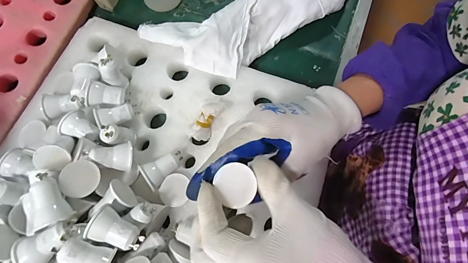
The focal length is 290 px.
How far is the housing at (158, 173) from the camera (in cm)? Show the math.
Opposite edges: (141, 175), (183, 157)
Actual span ≈ 5.1 cm
Apparent span = √((183 - 141)² + (175 - 157)²) = 46 px
Depth = focal length · actual span / apparent span = 290 · 5.1 / 46 = 32.2 cm
